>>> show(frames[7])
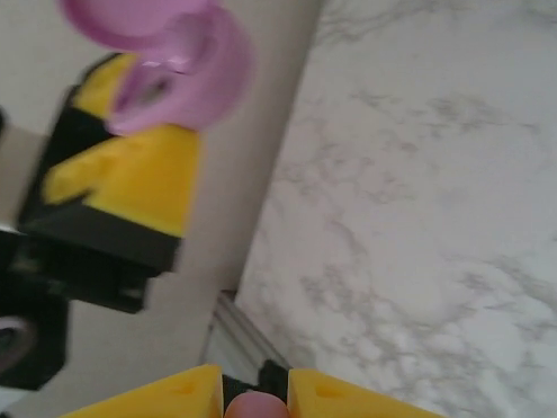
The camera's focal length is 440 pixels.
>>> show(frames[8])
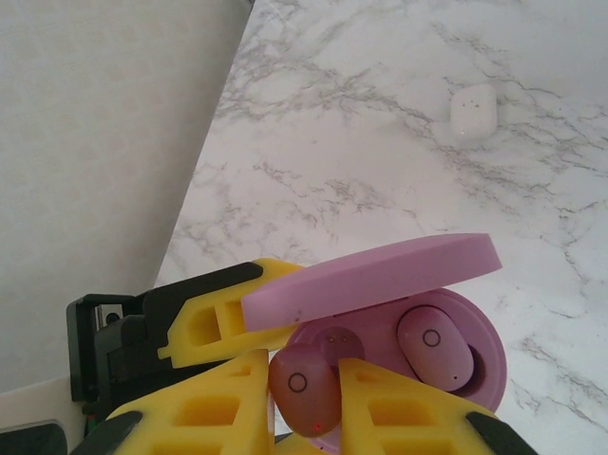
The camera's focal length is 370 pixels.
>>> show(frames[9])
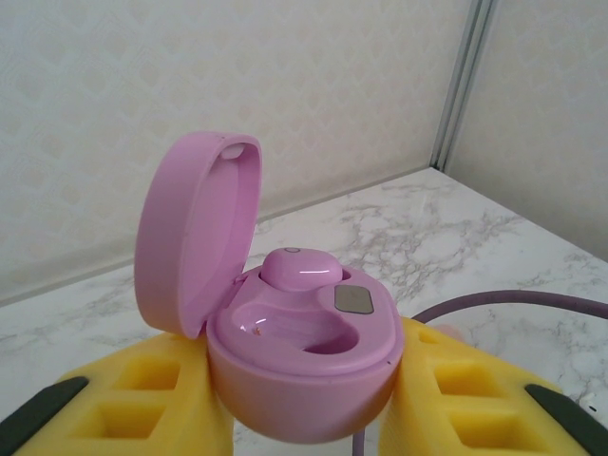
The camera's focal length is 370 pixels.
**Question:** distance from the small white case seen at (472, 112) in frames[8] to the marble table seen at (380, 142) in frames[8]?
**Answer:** Approximately 11.3 cm.

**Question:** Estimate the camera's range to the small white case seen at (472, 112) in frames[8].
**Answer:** Approximately 37.8 cm.

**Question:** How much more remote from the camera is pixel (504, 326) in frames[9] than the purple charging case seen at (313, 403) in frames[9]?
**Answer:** Approximately 43.9 cm.

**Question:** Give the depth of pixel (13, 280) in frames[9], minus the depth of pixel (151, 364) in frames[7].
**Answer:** -28.4 cm.

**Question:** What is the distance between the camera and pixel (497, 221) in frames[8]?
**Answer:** Approximately 36.1 cm.

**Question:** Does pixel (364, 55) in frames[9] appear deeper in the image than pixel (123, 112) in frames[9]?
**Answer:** Yes.

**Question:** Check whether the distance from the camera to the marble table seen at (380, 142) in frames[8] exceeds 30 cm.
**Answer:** Yes.

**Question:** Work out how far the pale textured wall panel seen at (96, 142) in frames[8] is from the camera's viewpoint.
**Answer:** Approximately 57.8 cm.

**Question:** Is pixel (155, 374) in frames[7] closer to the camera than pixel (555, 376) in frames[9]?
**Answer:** No.

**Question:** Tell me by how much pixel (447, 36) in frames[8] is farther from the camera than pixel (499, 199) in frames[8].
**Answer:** Approximately 7.3 cm.

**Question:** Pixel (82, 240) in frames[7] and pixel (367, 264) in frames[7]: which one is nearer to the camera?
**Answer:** Pixel (82, 240) in frames[7].

